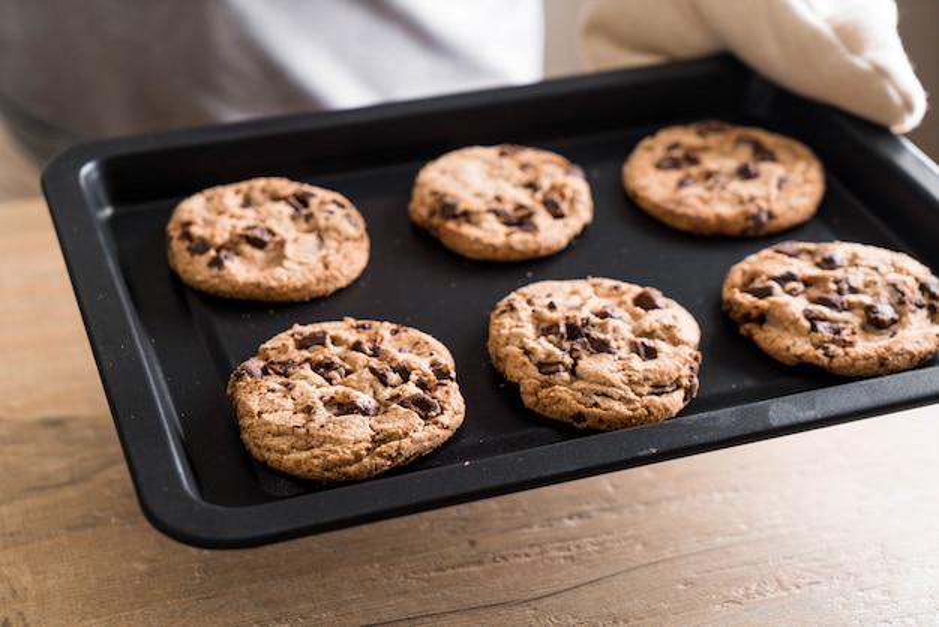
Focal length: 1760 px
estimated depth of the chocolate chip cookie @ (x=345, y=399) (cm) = 64.6
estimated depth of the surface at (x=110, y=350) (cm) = 64.3
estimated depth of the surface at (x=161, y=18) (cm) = 84.9
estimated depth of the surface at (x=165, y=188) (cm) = 76.3
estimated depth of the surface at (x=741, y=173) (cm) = 77.5
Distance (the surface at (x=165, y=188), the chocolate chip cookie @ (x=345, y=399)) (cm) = 16.9
